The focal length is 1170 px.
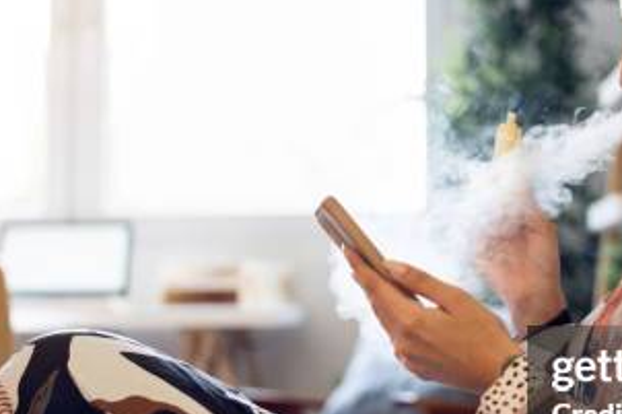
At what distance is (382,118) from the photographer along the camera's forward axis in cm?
471

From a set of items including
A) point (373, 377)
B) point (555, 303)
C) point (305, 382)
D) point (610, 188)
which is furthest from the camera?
point (305, 382)

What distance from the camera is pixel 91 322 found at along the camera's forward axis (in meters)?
3.97

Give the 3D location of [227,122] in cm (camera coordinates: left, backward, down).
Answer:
(34, -488, -35)

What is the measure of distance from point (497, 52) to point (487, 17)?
0.46 ft

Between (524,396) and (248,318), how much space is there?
9.98ft

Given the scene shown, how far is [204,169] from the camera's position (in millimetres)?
4878

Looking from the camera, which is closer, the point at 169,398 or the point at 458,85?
the point at 169,398

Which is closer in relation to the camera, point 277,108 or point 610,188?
point 610,188

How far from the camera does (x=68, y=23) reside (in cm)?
488

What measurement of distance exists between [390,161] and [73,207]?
1.37 m

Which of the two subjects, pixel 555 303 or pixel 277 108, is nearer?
pixel 555 303

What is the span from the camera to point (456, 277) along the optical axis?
1499 millimetres

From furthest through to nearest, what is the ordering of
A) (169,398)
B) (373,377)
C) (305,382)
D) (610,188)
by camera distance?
(305,382) → (610,188) → (373,377) → (169,398)

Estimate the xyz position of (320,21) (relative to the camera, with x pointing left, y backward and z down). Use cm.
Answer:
(-4, -488, -77)

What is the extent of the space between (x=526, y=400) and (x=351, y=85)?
3.91 metres

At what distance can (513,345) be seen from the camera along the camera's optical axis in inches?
42.2

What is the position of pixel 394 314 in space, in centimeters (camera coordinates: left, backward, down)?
(-8, -113, 10)

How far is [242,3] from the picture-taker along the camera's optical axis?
4912 mm

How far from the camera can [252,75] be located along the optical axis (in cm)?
488

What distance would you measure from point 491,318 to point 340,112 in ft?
12.3

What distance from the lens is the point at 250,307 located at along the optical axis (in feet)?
13.3

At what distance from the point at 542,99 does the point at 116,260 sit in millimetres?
1797
